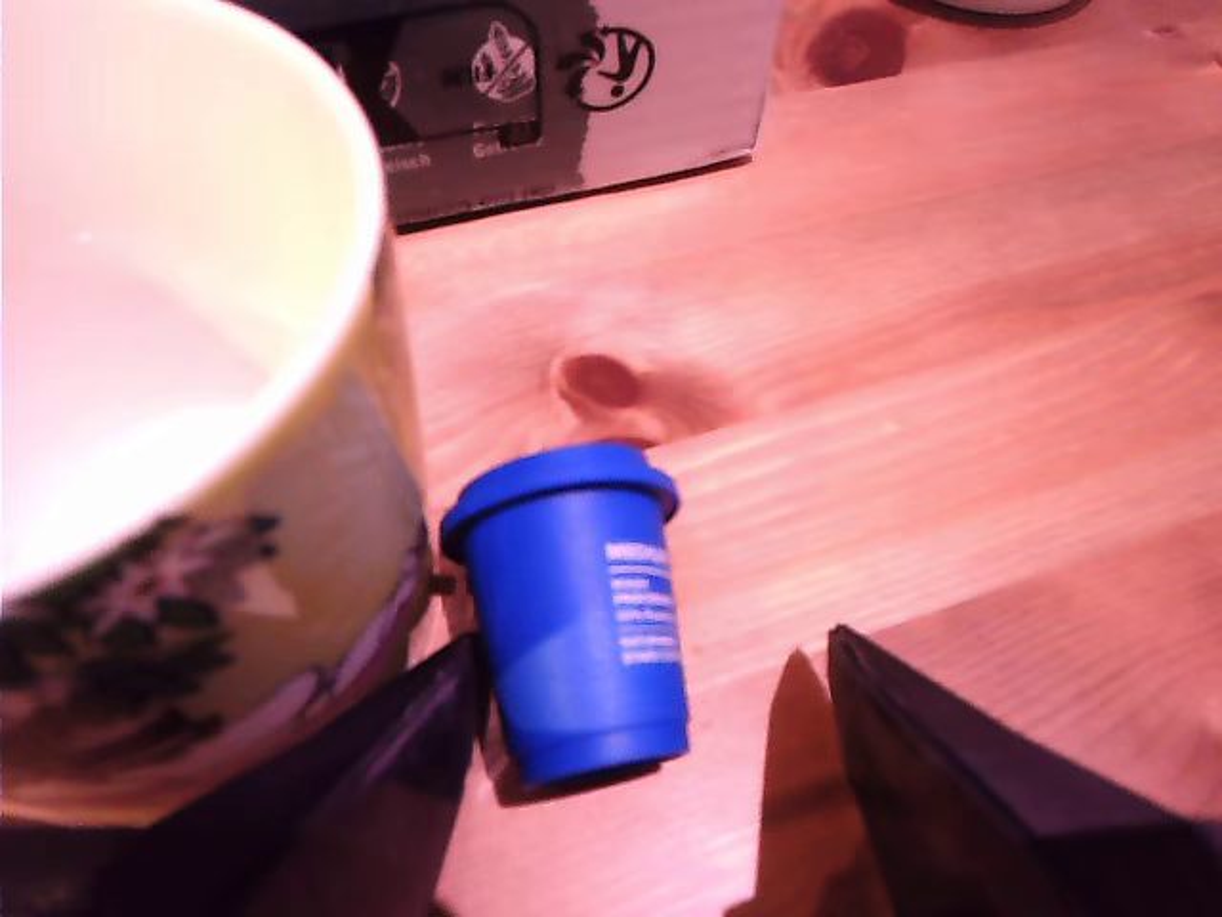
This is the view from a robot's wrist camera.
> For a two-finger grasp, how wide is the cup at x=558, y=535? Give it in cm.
2.7
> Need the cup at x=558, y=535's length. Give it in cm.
4.2
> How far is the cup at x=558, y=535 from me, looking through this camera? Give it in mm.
117
